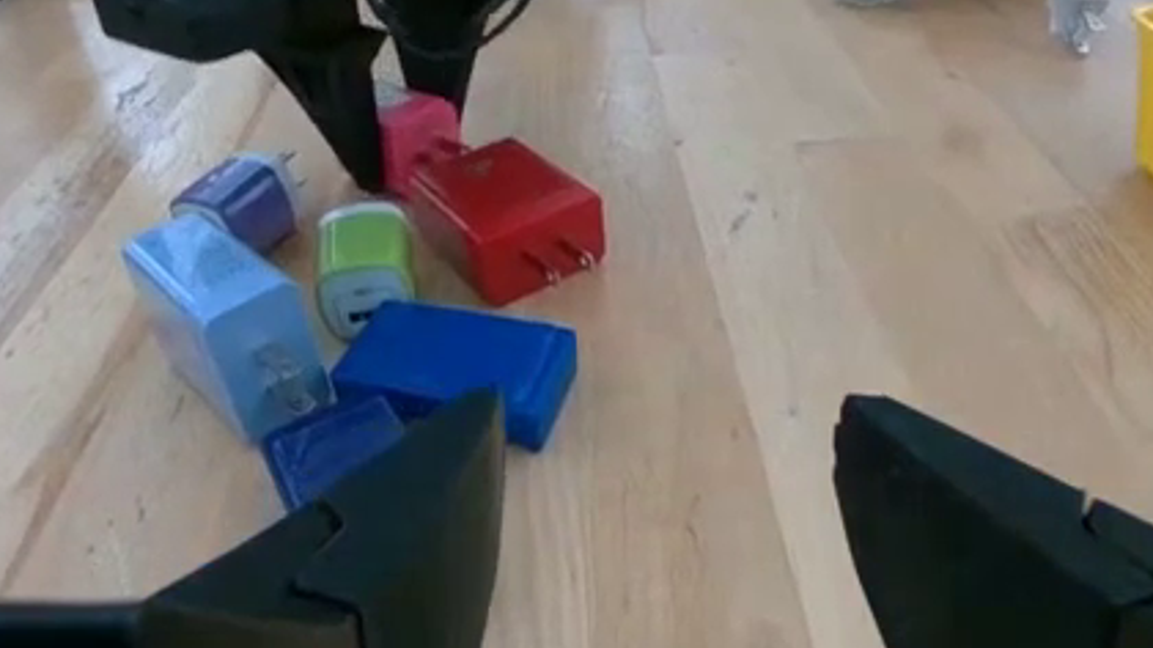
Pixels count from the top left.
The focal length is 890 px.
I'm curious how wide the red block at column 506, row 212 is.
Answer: 0.055 m
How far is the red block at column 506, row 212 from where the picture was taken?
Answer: 0.289 m
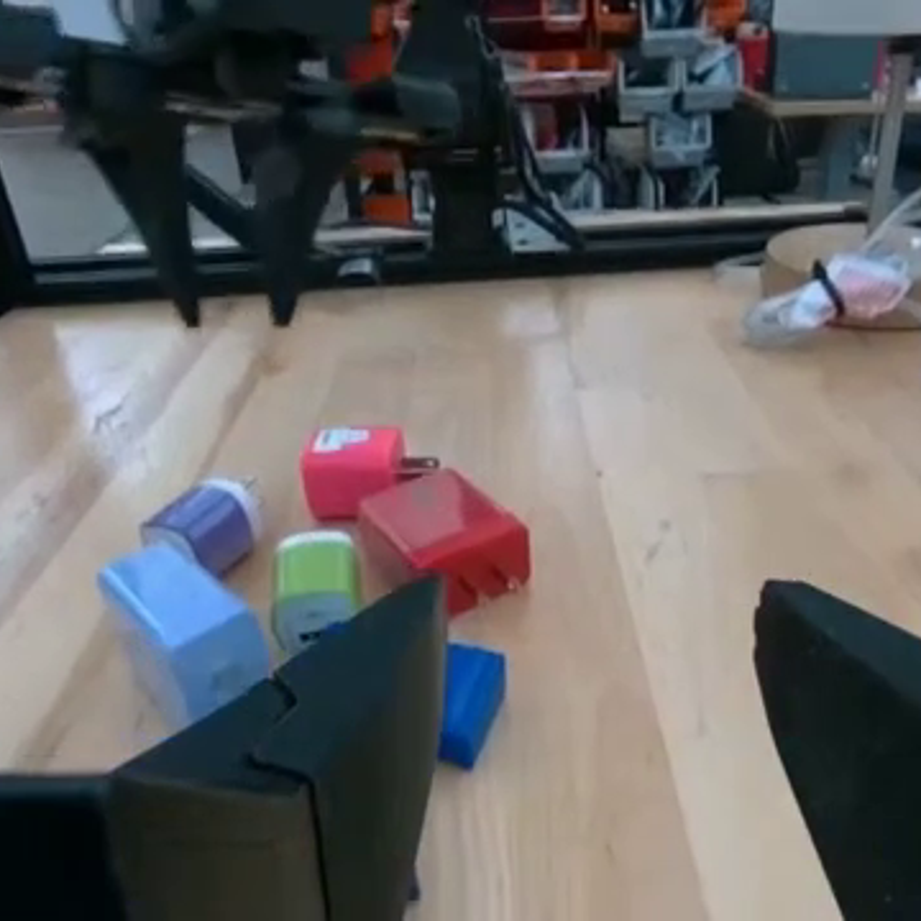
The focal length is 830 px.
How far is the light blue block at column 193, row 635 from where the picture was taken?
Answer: 0.234 m
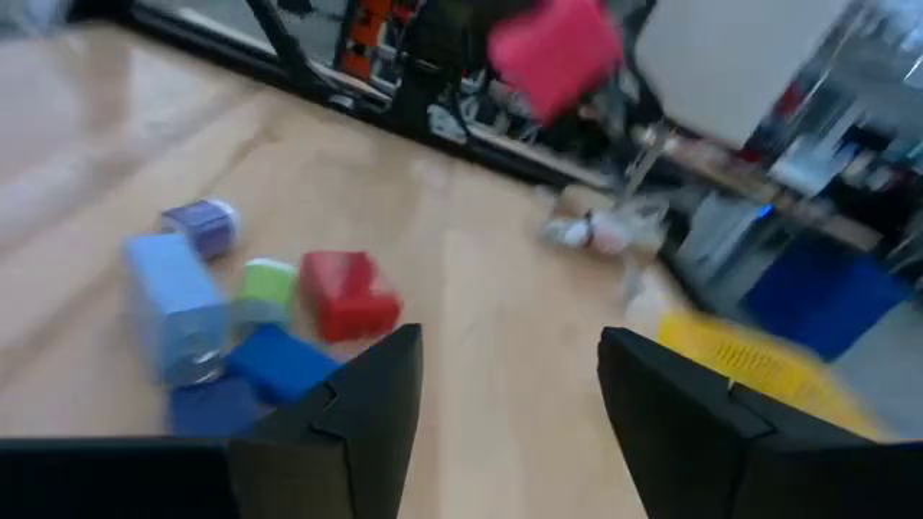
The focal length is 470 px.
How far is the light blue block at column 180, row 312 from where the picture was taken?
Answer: 0.197 m
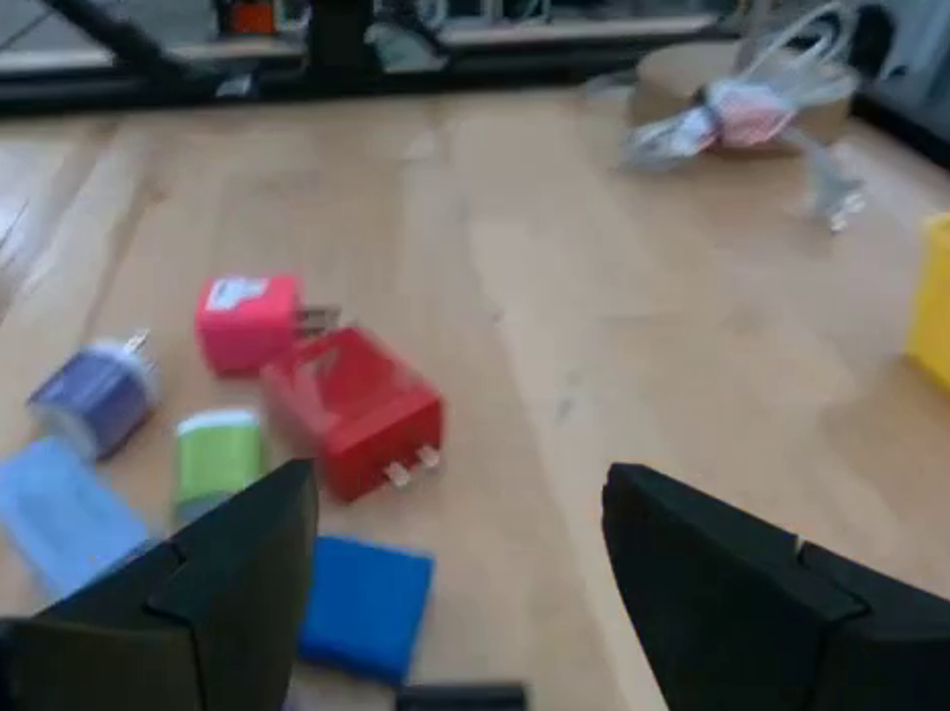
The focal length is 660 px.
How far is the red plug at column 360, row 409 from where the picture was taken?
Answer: 0.227 m
